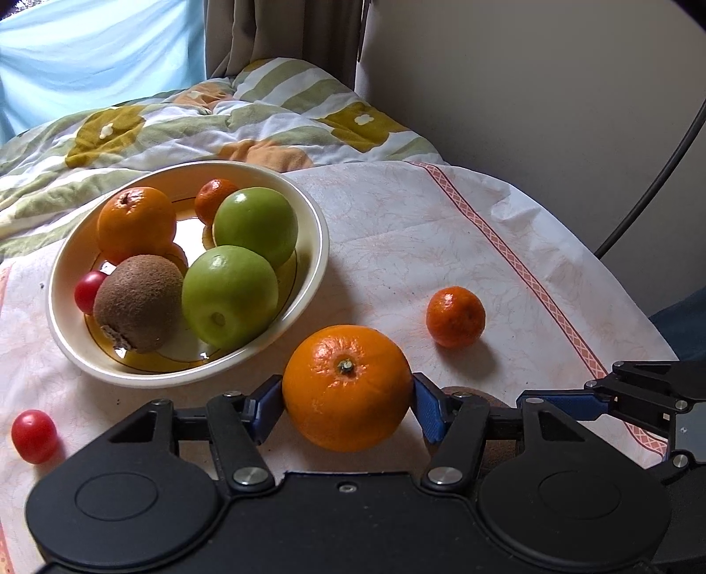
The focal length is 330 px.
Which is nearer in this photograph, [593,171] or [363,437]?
[363,437]

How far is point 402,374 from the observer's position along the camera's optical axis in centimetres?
13.0

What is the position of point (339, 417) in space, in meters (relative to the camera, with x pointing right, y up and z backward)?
(-0.003, -0.042, -0.119)

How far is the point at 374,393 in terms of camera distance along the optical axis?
0.398 feet

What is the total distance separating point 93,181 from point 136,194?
0.582 meters

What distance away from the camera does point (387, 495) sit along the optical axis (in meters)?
0.057

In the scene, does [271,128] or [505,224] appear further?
[271,128]

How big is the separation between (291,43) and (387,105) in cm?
44.2

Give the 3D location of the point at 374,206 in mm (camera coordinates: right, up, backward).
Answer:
(25, 92, -293)

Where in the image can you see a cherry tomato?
(34, 436)

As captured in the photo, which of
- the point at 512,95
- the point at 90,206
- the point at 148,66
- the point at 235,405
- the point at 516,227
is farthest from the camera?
the point at 148,66

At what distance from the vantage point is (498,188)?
0.322m

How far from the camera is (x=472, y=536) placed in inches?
1.74

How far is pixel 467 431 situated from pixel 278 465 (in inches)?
4.44

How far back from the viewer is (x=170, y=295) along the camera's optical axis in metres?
0.162

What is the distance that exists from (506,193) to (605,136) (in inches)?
18.86

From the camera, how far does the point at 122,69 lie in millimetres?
825

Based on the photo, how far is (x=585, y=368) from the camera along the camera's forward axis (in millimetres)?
218
